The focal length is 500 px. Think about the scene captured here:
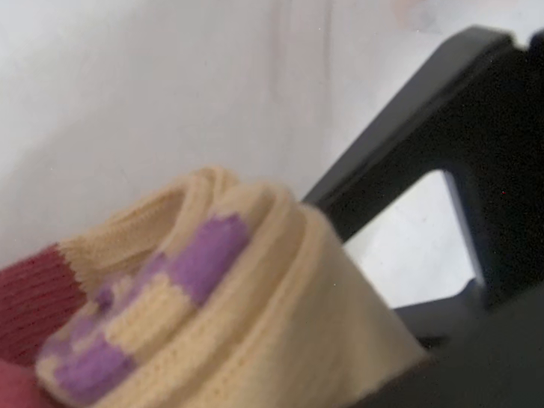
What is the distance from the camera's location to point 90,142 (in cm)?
11.5

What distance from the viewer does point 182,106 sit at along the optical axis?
13.8 cm

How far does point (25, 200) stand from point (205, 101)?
0.204ft

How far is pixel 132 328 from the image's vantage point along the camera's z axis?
2.65 inches

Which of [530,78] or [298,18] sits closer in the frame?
[530,78]

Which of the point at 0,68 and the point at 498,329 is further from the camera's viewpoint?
the point at 0,68

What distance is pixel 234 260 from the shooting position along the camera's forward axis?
0.237ft

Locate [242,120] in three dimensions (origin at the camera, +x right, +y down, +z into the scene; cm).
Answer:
(-1.0, -2.2, 15.3)

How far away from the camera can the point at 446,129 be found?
9.8 cm

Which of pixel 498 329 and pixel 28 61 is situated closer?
pixel 498 329

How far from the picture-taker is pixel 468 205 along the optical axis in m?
0.10

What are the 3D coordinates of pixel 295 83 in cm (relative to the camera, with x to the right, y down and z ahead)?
(0.5, -3.6, 17.5)

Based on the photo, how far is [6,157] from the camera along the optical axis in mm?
99

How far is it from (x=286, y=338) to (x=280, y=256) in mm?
11

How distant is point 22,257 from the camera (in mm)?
95

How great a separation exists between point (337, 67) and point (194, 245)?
0.443ft

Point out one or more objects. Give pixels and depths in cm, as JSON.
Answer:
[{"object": "socks", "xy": [150, 376], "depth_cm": 6.5}]
